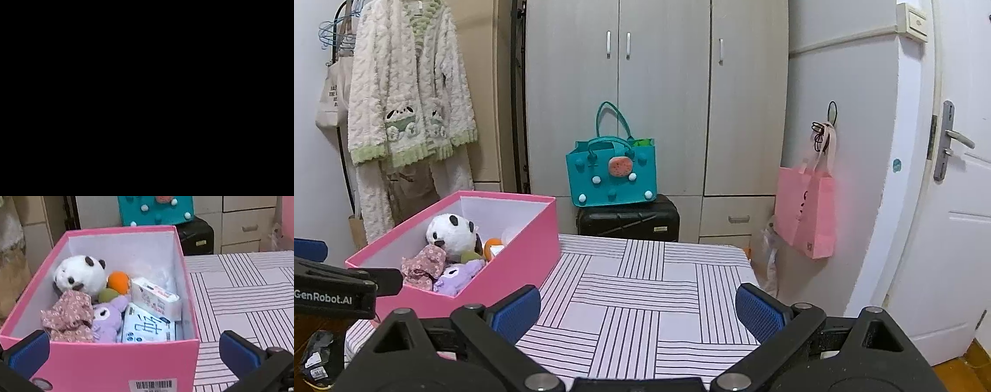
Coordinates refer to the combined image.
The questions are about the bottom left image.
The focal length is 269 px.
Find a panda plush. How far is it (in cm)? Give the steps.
Position in the image: (81, 275)
Opposite edges: (55, 269), (106, 282)
Size in the image = √((106 - 55)² + (282 - 269)²) = 53 px
Real size ≈ 8.4 cm
Distance = focal length · real size / size in the image = 269 · 8.4 / 53 = 42.6 cm
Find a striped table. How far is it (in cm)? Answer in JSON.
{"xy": [273, 300], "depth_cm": 43.1}
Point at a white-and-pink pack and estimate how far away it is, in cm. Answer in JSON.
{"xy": [158, 297], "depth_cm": 38.5}
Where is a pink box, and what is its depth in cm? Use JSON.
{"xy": [115, 365], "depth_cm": 24.9}
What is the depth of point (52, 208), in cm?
130.9
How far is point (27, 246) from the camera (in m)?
1.329
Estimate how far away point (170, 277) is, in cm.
47.2
